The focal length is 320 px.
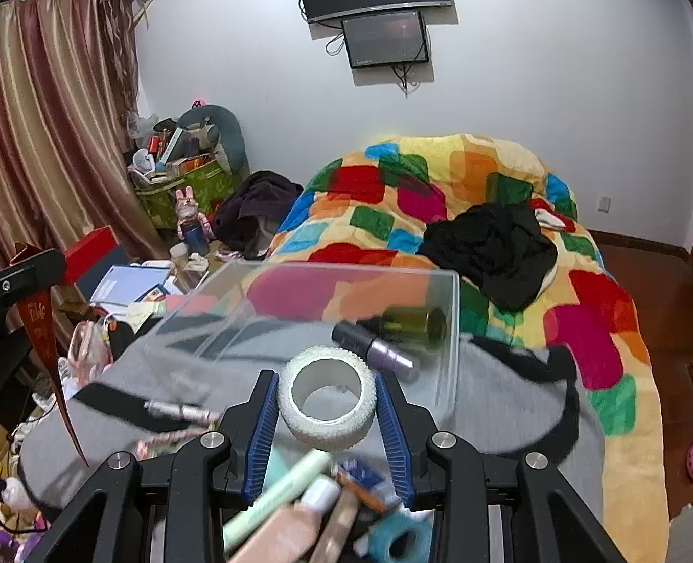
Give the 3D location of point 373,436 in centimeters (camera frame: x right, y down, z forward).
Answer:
(2.1, 10.8, 20.2)

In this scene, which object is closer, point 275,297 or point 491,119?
point 275,297

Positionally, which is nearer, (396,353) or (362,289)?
(396,353)

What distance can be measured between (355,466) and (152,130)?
225.5cm

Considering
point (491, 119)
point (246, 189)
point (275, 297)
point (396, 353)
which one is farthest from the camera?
point (491, 119)

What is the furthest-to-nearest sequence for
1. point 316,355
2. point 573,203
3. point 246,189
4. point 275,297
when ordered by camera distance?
point 246,189 → point 573,203 → point 275,297 → point 316,355

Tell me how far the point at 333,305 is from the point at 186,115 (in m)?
1.960

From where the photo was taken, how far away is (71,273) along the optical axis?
0.784 m

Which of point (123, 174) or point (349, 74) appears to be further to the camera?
point (123, 174)

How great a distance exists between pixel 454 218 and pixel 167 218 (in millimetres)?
1684

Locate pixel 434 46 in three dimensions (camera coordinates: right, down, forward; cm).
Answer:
(45.4, -116.7, 120.3)

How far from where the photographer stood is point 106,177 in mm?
1368

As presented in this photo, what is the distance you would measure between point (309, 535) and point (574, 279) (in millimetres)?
616

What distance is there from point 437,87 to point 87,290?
5.839 feet

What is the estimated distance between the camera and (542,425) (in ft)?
0.665

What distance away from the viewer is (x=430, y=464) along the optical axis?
6.9 centimetres

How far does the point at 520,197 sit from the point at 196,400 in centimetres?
85.5

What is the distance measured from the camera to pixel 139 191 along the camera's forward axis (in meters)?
1.622

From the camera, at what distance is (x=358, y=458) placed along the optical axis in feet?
0.684

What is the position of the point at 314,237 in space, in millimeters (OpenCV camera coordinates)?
(-72, -100, 706)

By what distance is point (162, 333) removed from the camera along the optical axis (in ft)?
0.832

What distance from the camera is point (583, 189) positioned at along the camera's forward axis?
137.7 cm

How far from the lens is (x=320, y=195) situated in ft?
2.767
